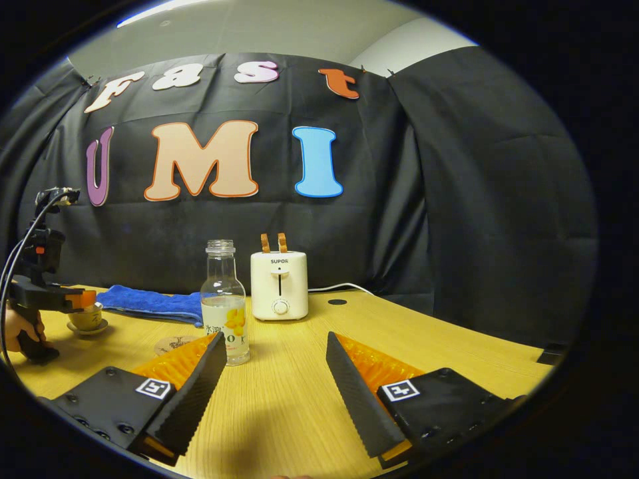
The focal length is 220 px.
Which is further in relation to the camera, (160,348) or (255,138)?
(255,138)

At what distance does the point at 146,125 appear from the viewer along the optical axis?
0.495 meters

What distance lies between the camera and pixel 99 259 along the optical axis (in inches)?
18.12

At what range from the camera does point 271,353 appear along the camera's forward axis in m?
0.302

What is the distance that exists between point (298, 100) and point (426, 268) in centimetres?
92.6

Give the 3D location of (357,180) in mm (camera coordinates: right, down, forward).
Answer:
(147, -245, 756)

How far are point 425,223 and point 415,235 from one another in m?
0.074

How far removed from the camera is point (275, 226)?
0.686 metres

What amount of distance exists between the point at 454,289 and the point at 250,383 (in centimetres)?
74.5

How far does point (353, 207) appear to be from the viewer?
2.446 feet

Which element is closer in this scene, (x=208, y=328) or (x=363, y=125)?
(x=208, y=328)

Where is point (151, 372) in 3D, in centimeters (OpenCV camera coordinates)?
(-8.1, 7.8, 6.2)

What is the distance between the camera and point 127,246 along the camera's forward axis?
0.518m

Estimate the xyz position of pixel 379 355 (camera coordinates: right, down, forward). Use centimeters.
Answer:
(4.0, 7.9, 11.0)

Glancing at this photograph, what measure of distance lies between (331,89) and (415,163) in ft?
1.812

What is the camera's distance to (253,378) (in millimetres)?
222

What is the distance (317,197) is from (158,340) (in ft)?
2.145

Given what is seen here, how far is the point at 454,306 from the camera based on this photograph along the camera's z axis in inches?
25.57

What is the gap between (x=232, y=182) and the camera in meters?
0.625

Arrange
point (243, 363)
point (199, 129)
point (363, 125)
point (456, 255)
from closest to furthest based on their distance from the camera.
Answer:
point (243, 363) → point (199, 129) → point (456, 255) → point (363, 125)

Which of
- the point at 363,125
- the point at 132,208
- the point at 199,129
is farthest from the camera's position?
the point at 363,125

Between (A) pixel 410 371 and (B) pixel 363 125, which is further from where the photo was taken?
(B) pixel 363 125

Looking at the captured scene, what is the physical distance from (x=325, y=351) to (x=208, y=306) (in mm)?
212
